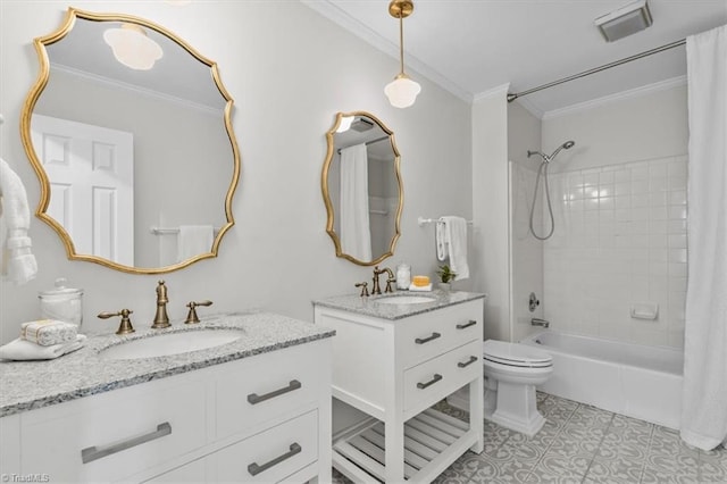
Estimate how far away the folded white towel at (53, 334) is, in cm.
89.8
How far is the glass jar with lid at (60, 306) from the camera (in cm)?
104.0
